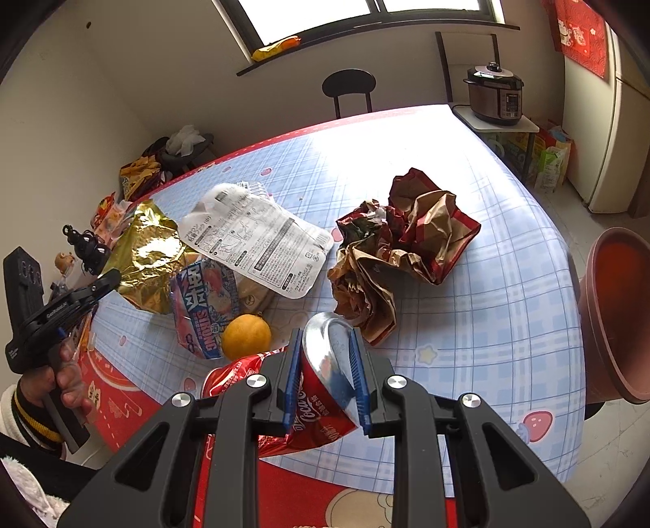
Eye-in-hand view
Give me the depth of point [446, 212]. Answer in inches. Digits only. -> 7.8
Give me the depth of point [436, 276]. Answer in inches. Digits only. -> 7.7
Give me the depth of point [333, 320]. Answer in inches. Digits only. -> 4.7
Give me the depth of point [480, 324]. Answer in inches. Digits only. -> 7.2
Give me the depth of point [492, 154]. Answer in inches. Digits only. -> 10.8
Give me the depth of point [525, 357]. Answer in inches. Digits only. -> 5.5
